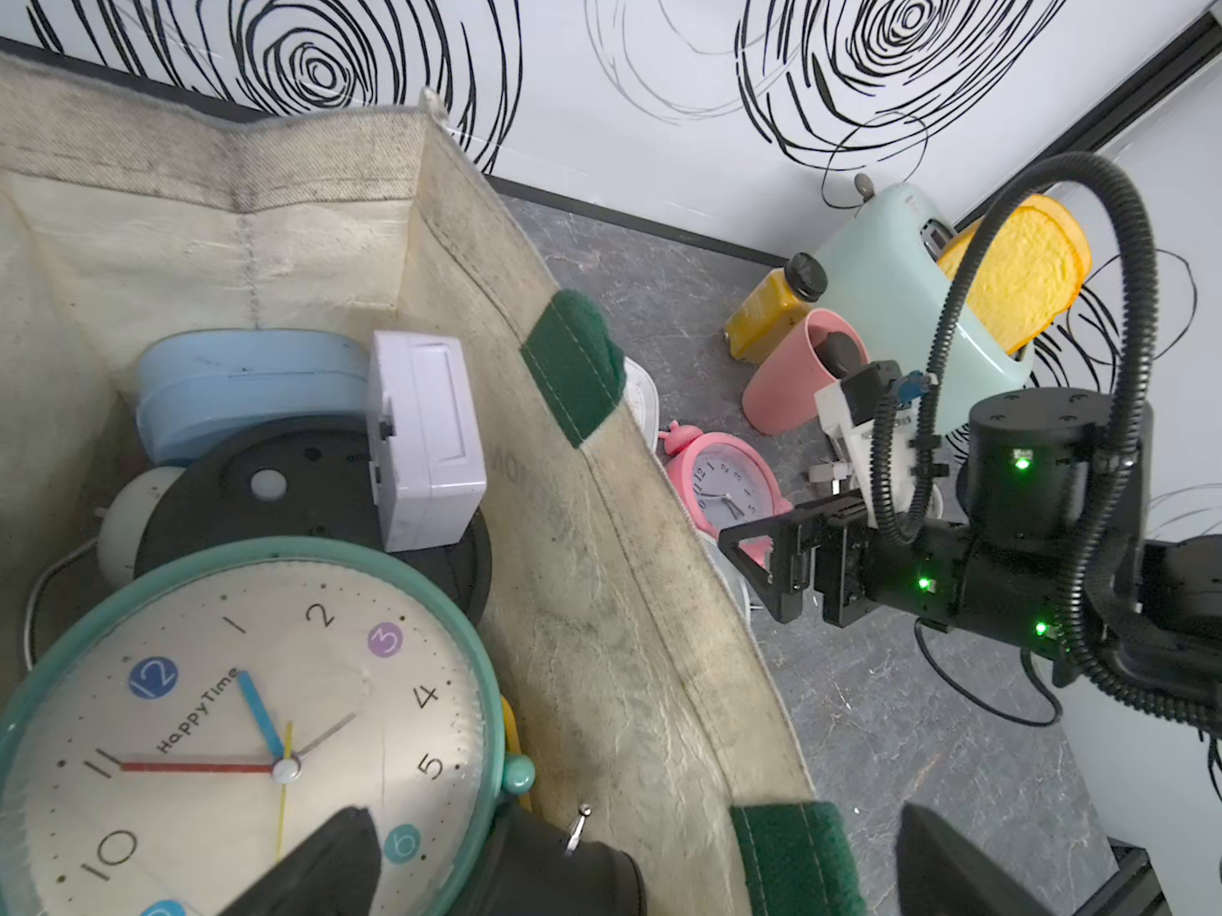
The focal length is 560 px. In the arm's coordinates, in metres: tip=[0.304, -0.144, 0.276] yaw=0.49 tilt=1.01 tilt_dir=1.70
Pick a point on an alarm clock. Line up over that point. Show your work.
Alarm clock: at (277, 685)
Spot straight below the gripper: (476, 814)
Error right in the image ~ -0.061 m
Error up in the image ~ 0.032 m
Image right, in the arm's axes = (cos(yaw), sin(yaw)) = (cos(0.49), sin(0.49)) = (0.882, 0.471)
Image up, in the arm's axes = (-sin(yaw), cos(yaw)) = (-0.471, 0.882)
Move = error right * image right + error up * image up = -0.061 * (0.882, 0.471) + 0.032 * (-0.471, 0.882) = (-0.069, -0.001) m
Target = tip + move = (0.304, -0.144) + (-0.069, -0.001) = (0.235, -0.145) m
Distance to move = sqrt((-0.069)**2 + (-0.001)**2) = 0.069 m
Lined up already (within 0.02 m)? 0.069 >= 0.02, so no
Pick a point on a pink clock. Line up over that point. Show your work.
Pink clock: at (723, 479)
Spot straight below the gripper: (476, 814)
Error right in the image ~ 0.217 m
Error up in the image ~ 0.231 m
Image right, in the arm's axes = (cos(yaw), sin(yaw)) = (cos(0.49), sin(0.49)) = (0.882, 0.471)
Image up, in the arm's axes = (-sin(yaw), cos(yaw)) = (-0.471, 0.882)
Move = error right * image right + error up * image up = 0.217 * (0.882, 0.471) + 0.231 * (-0.471, 0.882) = (0.083, 0.306) m
Target = tip + move = (0.304, -0.144) + (0.083, 0.306) = (0.387, 0.162) m
Distance to move = sqrt(0.083**2 + 0.306**2) = 0.317 m
Lined up already (within 0.02 m)? 0.317 >= 0.02, so no
